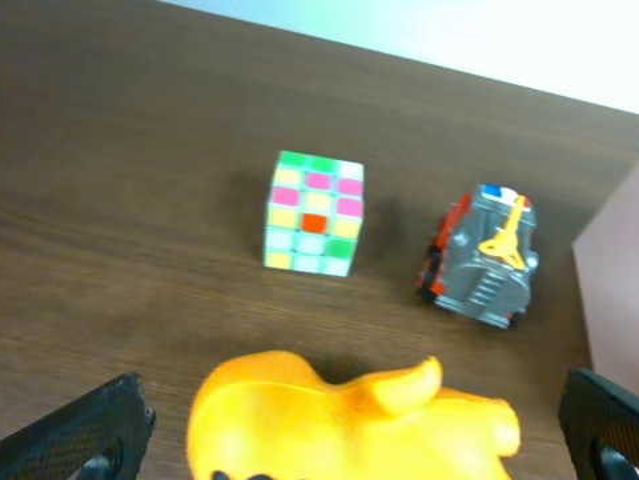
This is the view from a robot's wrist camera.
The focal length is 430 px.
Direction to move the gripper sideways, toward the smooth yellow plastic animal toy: left.
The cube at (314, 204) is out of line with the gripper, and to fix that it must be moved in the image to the right.
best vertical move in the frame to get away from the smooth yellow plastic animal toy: up
